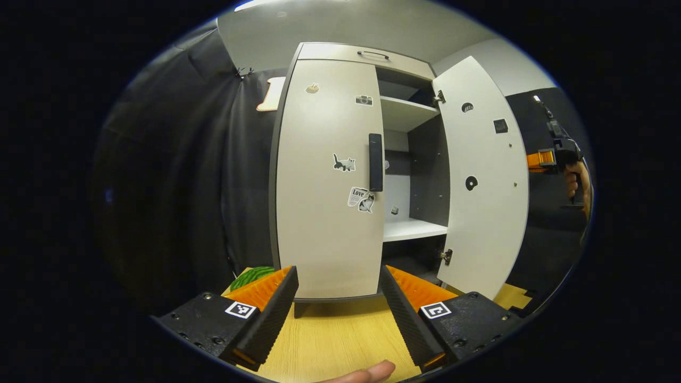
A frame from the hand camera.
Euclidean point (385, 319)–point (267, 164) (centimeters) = 91.2
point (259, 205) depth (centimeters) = 76.7
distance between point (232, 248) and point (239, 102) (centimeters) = 92.7
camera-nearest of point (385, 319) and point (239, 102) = point (385, 319)
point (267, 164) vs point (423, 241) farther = point (267, 164)
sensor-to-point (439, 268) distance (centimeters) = 46.2
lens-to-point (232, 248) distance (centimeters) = 74.5
